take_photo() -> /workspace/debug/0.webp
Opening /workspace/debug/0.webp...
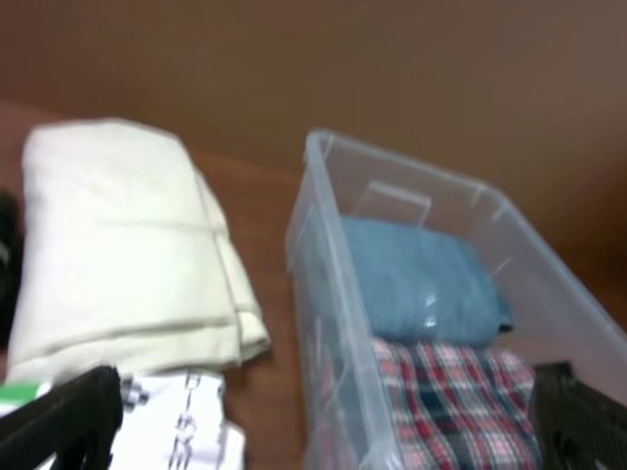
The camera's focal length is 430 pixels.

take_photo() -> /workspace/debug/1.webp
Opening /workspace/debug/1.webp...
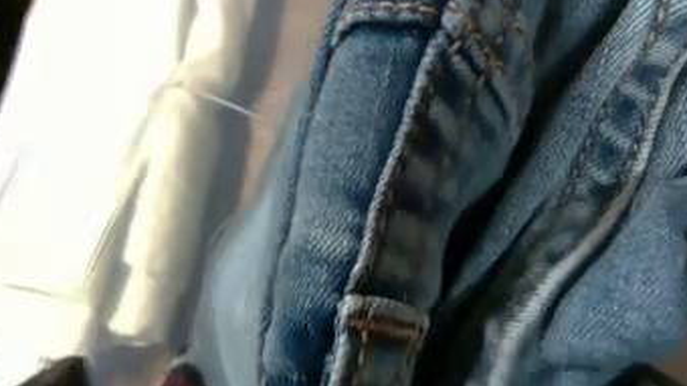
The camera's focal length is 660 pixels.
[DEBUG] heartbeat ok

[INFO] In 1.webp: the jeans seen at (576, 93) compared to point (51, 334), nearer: jeans seen at (576, 93)
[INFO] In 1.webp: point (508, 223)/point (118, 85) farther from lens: point (118, 85)
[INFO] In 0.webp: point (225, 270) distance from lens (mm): 395
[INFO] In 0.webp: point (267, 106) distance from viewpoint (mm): 593
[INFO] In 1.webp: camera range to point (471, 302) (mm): 88
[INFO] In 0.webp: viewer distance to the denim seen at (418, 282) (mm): 429
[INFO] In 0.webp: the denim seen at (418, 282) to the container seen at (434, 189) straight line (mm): 143
